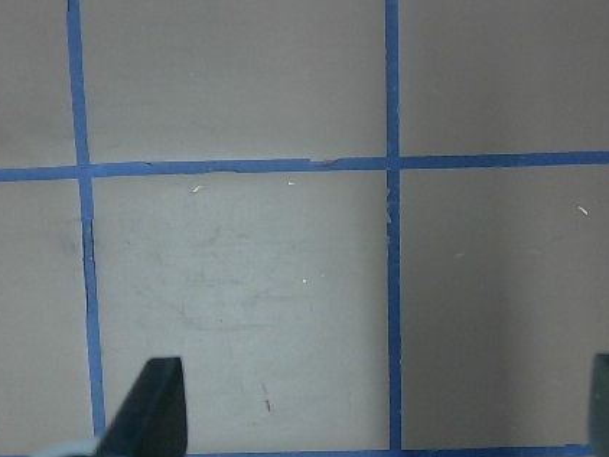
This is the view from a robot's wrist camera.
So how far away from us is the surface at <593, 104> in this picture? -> 50.3 cm
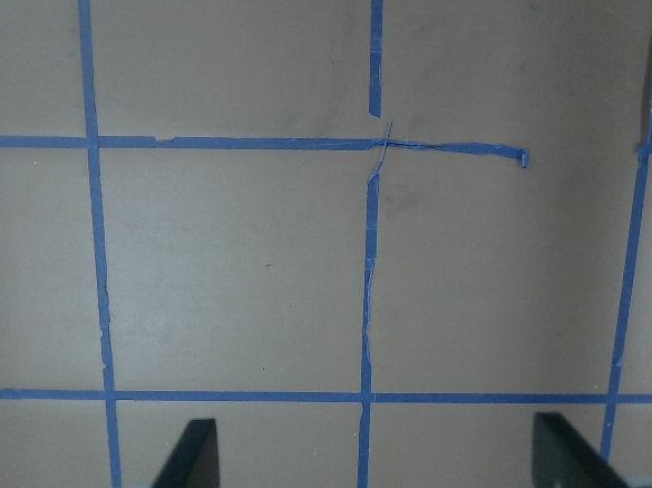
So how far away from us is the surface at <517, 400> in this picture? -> 49.8 cm
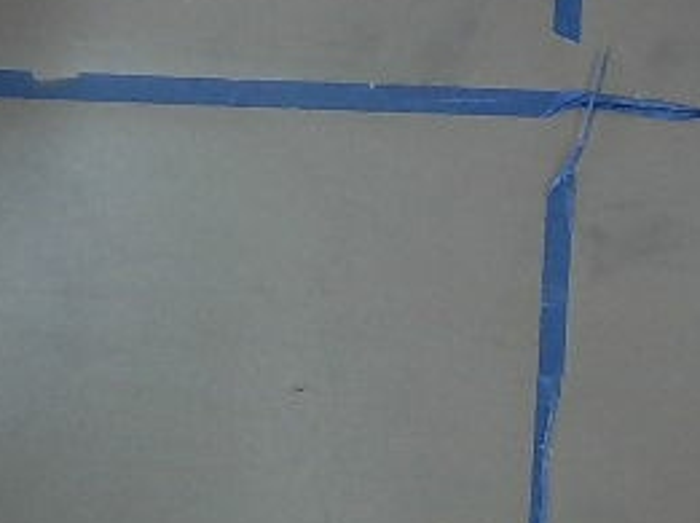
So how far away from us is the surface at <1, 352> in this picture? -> 47.8 cm
